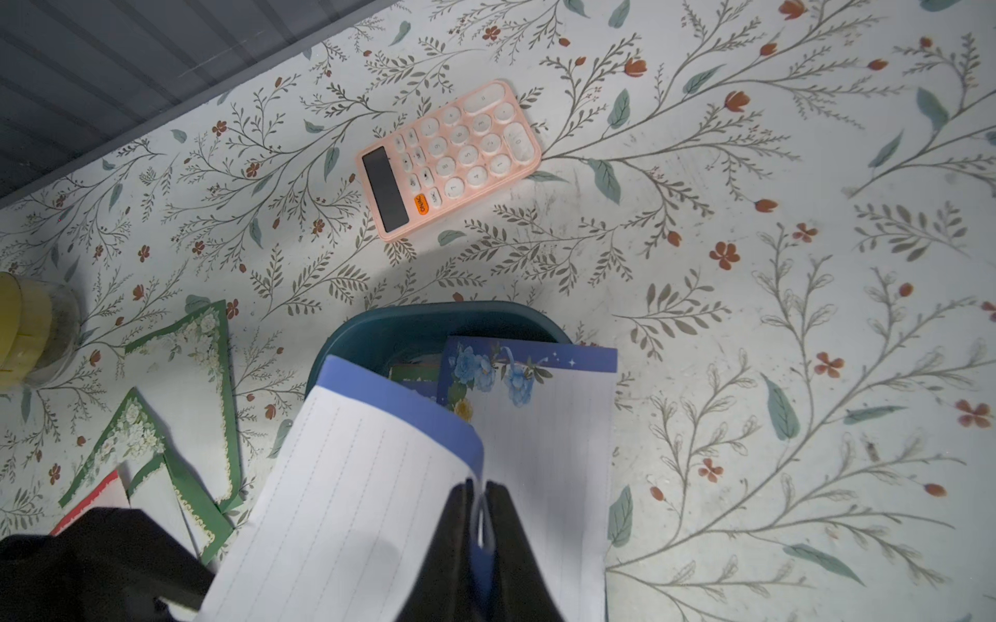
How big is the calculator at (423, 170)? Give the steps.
Real size ≈ 14.1 cm
Opposite edges: (367, 198), (526, 120)
Size in the image = √((526 − 367)² + (198 − 120)²) = 177 px
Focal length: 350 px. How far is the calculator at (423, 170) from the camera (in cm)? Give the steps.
Depth = focal length × real size ÷ size in the image = 350 × 14.1 ÷ 177 = 27.9 cm
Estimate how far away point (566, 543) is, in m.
0.16
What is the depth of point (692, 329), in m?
0.22
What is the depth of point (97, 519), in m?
0.13
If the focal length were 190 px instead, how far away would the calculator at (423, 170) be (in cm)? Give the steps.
Depth = focal length × real size ÷ size in the image = 190 × 14.1 ÷ 177 = 15.1 cm
